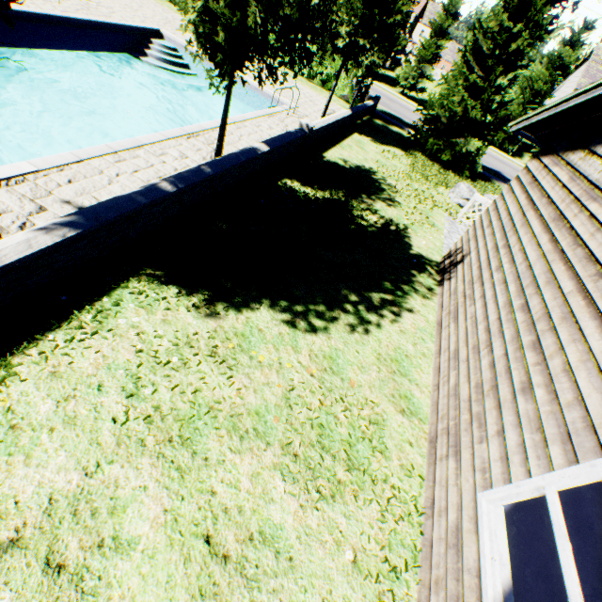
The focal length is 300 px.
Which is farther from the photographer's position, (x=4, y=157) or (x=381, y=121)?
(x=381, y=121)

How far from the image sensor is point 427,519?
149 inches

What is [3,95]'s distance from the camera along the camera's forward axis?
1012cm

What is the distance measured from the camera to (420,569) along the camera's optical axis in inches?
136

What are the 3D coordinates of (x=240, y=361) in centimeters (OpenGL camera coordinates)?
(-89, -89, -443)

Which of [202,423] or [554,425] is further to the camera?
[202,423]

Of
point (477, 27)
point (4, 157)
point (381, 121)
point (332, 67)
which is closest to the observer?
point (4, 157)

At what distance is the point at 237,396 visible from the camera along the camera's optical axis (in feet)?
13.3

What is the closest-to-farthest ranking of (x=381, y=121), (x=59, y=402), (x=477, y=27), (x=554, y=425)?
(x=554, y=425), (x=59, y=402), (x=477, y=27), (x=381, y=121)

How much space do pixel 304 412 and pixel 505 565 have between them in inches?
100

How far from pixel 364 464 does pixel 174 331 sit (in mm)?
3241

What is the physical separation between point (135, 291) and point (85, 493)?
2647 mm

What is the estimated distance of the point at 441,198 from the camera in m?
13.5

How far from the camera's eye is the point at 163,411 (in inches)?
142

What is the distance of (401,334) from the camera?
619cm

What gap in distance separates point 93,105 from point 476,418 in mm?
15535

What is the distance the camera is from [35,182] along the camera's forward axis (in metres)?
5.28

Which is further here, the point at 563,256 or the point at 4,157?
the point at 4,157

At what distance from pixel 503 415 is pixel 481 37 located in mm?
17513

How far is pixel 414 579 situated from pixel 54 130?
1443 centimetres

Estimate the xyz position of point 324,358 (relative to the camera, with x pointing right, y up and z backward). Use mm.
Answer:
(386, -968, -5035)

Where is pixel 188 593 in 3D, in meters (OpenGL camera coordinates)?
(-1.01, -2.63, -2.71)

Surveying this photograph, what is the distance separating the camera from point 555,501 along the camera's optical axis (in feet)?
8.41
